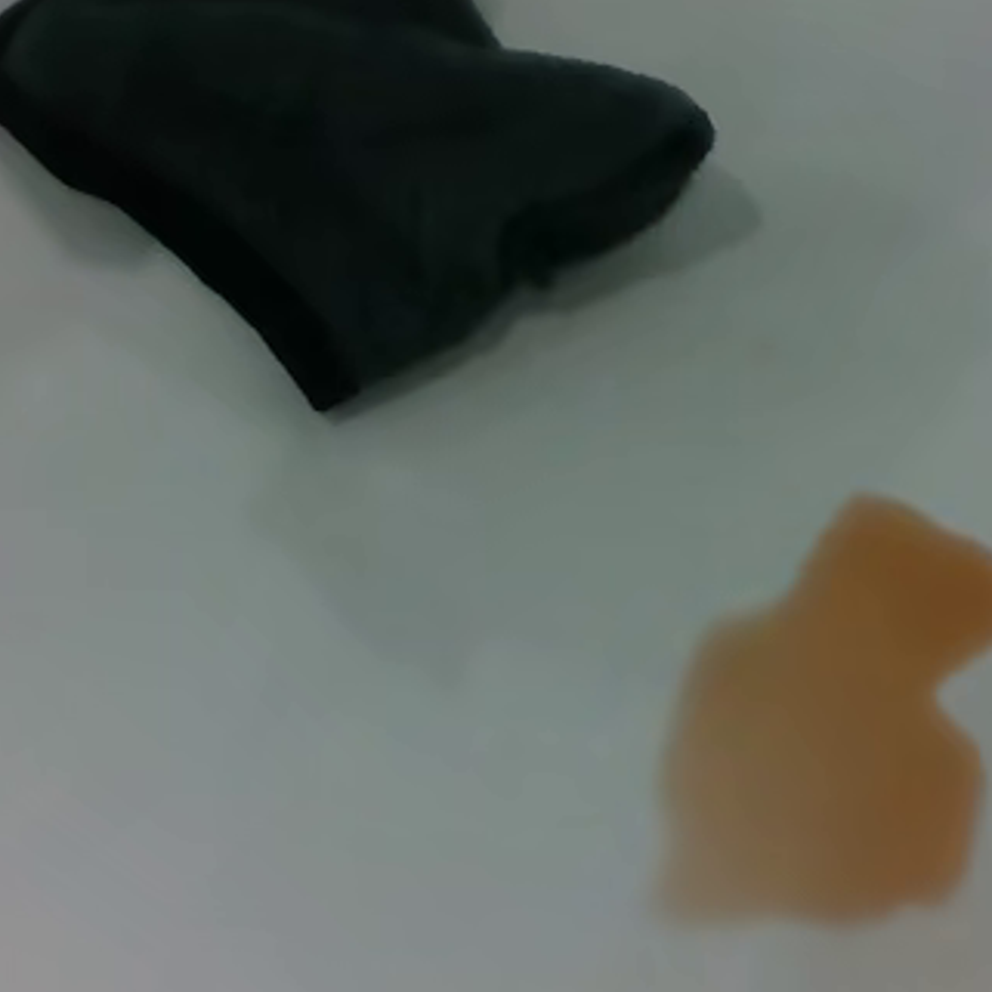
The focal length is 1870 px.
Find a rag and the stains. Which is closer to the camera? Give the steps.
Rag: pixel (316, 128), depth ≈ 32.1 cm
Stains: pixel (832, 724), depth ≈ 28.7 cm
Depths: 28.7 < 32.1
Closer: stains
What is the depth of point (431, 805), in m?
0.288
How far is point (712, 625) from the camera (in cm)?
29.7
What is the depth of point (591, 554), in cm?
30.5
